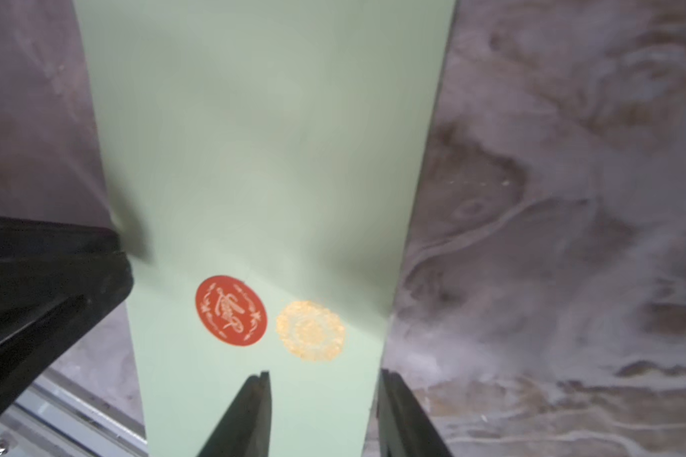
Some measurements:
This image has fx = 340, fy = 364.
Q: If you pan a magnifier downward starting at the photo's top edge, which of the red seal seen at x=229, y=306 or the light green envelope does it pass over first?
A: the light green envelope
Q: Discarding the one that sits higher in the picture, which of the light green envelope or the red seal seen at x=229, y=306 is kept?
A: the red seal
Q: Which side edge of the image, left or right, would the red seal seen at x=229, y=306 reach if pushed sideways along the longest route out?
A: right
